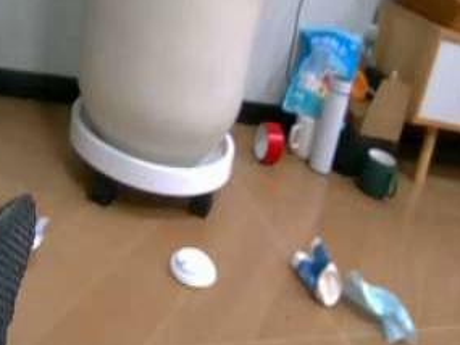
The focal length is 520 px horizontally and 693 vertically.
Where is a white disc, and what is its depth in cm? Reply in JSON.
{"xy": [194, 270], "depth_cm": 103.9}
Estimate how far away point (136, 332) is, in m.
0.881
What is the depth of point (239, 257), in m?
1.136
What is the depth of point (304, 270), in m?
1.119
